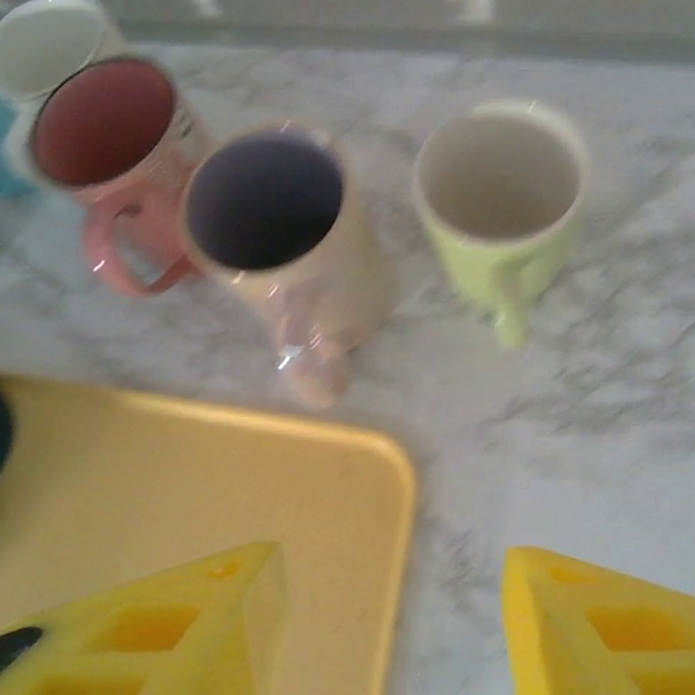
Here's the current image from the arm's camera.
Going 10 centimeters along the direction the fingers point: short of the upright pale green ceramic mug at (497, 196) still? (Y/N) Y
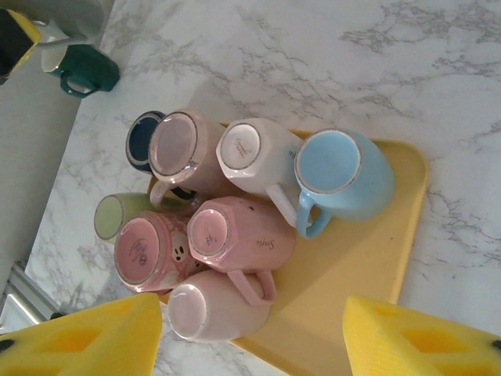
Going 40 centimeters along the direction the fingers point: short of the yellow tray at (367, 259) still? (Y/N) N
